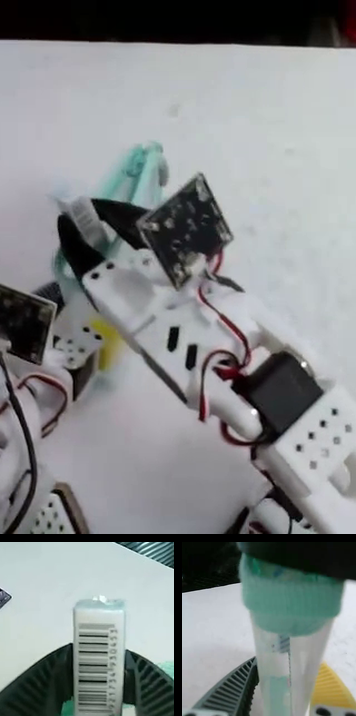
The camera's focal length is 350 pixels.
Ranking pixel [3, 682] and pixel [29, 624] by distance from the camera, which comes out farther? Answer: Pixel [29, 624].
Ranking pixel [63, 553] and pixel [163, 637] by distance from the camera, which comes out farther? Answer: Pixel [63, 553].
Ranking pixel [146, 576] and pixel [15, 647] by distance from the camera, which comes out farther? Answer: Pixel [146, 576].
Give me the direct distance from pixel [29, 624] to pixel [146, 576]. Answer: Roughly 7.5 inches.
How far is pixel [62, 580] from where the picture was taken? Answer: Roughly 20.7 inches.
